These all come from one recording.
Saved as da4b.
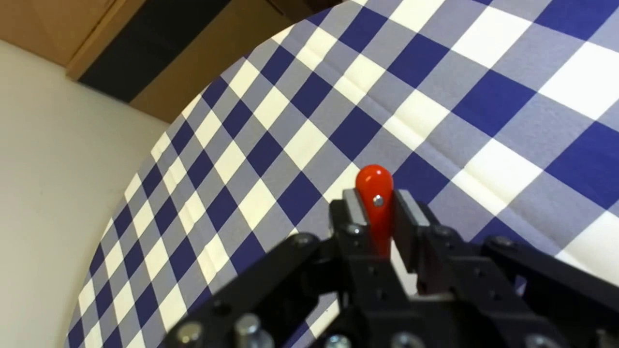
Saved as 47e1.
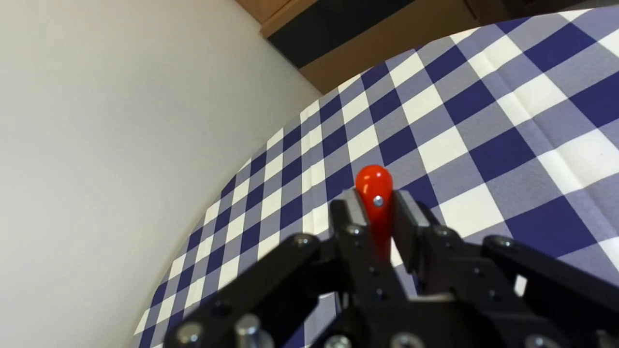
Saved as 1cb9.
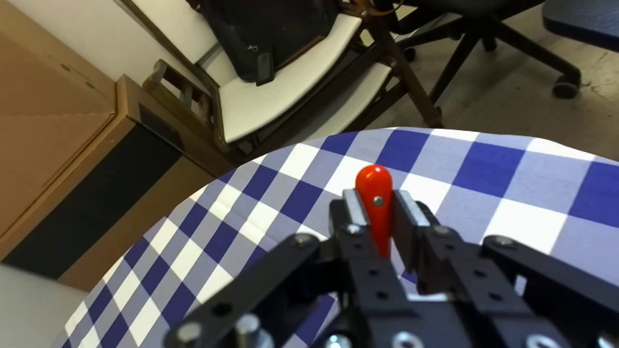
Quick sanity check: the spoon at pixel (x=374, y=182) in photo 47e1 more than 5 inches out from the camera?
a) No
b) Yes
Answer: b
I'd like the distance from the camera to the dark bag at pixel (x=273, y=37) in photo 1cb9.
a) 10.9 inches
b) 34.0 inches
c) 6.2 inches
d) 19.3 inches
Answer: b
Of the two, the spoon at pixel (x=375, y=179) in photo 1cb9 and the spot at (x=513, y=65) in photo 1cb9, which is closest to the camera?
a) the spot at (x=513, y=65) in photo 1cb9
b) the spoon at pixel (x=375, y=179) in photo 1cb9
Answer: b
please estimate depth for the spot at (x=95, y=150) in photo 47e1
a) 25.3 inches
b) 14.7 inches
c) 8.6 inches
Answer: a
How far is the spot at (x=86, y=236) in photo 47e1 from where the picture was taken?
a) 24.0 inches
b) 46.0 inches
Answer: a
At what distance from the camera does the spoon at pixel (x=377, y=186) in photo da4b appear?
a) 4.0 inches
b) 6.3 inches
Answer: b
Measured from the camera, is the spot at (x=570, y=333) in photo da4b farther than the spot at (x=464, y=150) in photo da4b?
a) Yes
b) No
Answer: b
